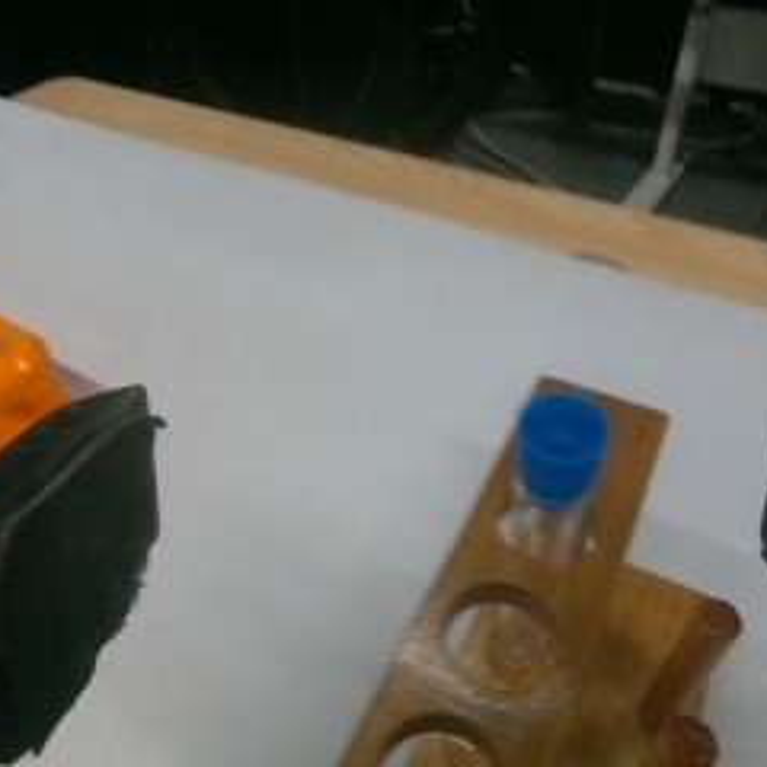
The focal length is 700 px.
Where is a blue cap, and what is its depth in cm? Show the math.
Position in the image: (560, 426)
Opposite edges: (564, 391), (564, 506)
Span in the image = 506 − 391 = 115 px
Actual span ≈ 2.1 cm
Distance from the camera = focal length × actual span ÷ span in the image = 700 × 2.1 ÷ 115 = 12.8 cm
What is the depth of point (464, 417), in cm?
29.4
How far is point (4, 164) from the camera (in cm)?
48.6
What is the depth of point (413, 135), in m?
1.684
